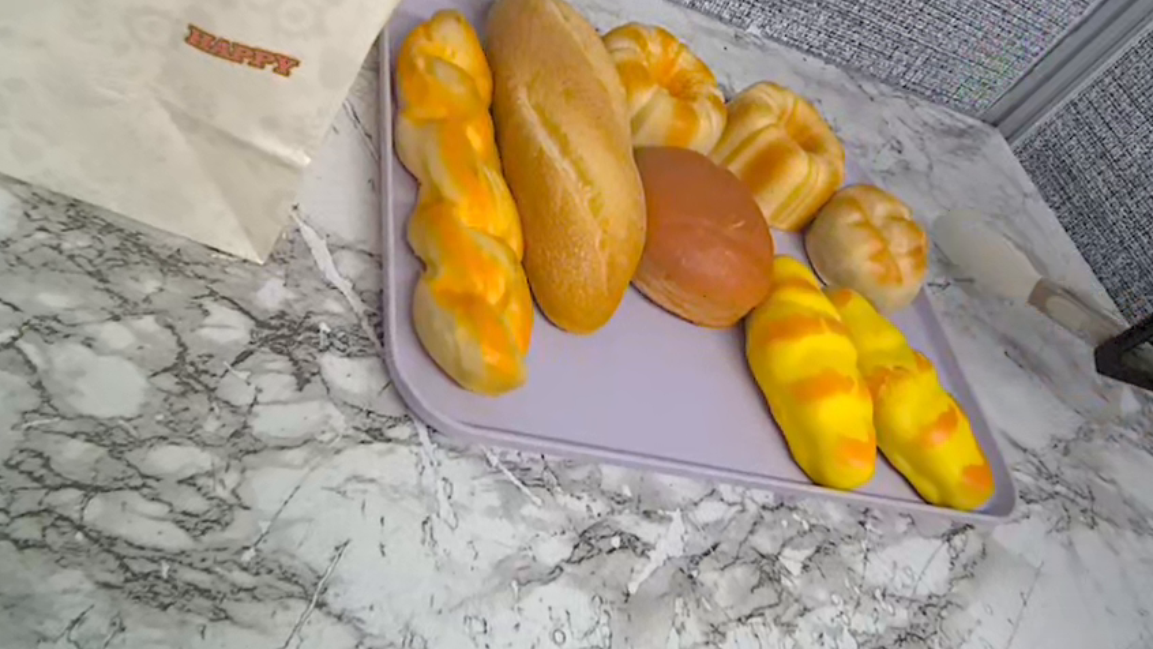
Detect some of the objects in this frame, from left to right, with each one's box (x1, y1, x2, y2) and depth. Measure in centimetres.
- yellow bread roll: [393, 10, 533, 394], 35.5 cm
- round pastry bread: [604, 23, 726, 154], 50.7 cm
- round brown bun: [634, 146, 774, 329], 44.5 cm
- round pastry bread: [713, 82, 846, 230], 54.8 cm
- yellow bread roll: [745, 256, 879, 489], 44.8 cm
- round pastry bread: [805, 184, 929, 312], 53.8 cm
- yellow bread roll: [831, 290, 994, 510], 46.8 cm

